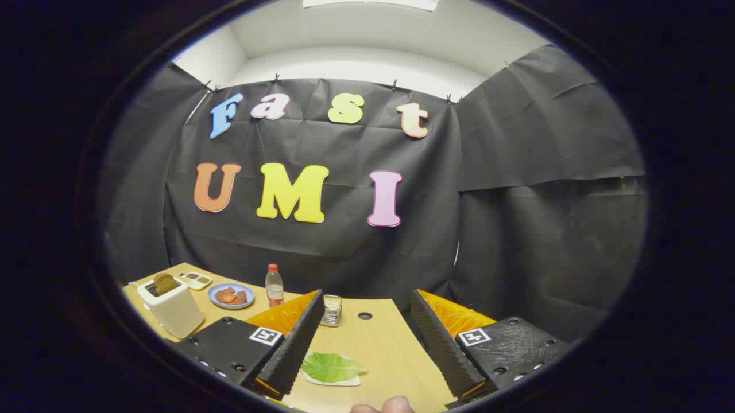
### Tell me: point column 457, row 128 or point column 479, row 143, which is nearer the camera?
Point column 479, row 143.

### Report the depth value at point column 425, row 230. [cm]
89.8 centimeters.

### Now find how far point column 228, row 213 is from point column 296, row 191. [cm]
41.7 centimeters.

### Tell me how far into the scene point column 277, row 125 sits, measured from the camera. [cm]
81.6 centimeters.

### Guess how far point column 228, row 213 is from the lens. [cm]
75.9 centimeters.

